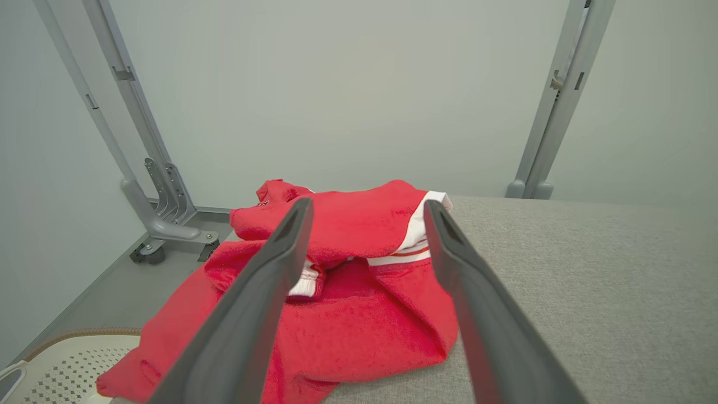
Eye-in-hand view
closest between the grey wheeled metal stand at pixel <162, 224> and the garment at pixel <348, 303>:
The garment
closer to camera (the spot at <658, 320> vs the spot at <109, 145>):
The spot at <658, 320>
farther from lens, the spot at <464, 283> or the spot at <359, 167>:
The spot at <359, 167>
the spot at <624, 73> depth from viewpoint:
51.9 centimetres
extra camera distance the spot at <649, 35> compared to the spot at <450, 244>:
39.5 centimetres
